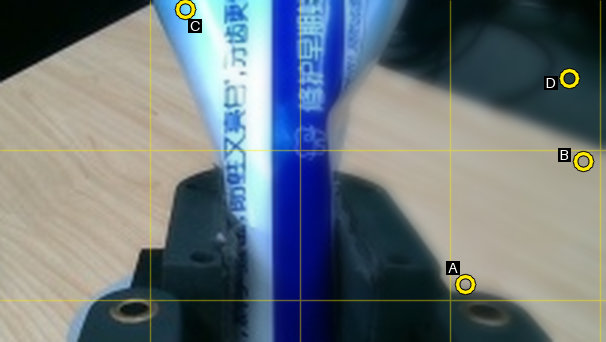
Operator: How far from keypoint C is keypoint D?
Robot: about 1.68 meters
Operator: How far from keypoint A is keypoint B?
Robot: about 0.15 meters
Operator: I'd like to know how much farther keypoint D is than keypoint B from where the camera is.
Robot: about 1.16 meters
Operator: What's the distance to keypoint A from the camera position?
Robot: about 0.37 meters
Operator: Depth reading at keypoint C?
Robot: about 0.09 meters
